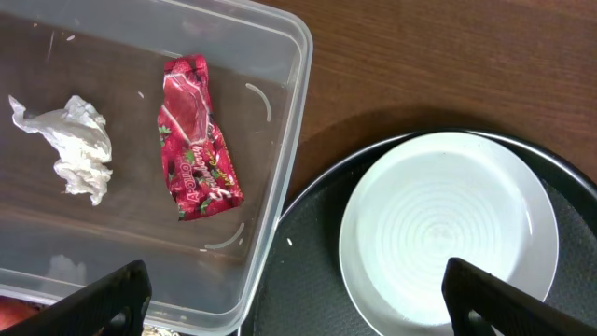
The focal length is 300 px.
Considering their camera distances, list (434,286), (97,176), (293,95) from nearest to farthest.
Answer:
1. (293,95)
2. (97,176)
3. (434,286)

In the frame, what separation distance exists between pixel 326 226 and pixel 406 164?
8.9 centimetres

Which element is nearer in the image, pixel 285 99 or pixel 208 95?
pixel 208 95

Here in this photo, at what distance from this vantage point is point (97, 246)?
0.260 m

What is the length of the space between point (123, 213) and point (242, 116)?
0.133 m

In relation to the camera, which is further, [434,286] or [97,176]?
[434,286]

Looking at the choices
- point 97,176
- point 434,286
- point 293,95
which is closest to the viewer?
point 293,95

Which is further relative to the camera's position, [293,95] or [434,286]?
[434,286]

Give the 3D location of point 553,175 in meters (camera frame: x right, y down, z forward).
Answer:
(0.227, 0.006, 0.268)

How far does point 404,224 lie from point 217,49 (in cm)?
22.1

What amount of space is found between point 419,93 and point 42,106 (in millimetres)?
333

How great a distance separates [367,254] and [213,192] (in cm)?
14.2

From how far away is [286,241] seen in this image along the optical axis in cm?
26.1

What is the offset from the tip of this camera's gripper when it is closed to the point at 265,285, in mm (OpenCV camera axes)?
(-28, 66, 165)

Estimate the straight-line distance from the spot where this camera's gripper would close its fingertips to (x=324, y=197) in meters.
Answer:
0.171

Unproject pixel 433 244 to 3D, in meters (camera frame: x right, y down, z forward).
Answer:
(0.120, 0.067, 0.270)

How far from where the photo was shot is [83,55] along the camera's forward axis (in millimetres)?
260

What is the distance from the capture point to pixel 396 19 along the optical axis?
0.914 ft

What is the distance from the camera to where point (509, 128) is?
0.282 m

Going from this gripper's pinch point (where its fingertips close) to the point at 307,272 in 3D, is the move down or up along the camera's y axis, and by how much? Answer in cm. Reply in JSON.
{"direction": "down", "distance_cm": 5.6}

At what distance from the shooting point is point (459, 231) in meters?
0.271

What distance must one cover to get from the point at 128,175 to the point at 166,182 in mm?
43

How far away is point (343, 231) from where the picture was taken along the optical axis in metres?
0.258

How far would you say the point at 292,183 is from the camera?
269 millimetres

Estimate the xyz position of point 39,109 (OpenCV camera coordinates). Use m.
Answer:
(-0.224, -0.051, 0.258)

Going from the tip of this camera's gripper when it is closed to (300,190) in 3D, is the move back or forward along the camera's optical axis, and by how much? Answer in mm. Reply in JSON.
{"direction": "forward", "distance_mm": 160}

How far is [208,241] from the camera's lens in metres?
0.263
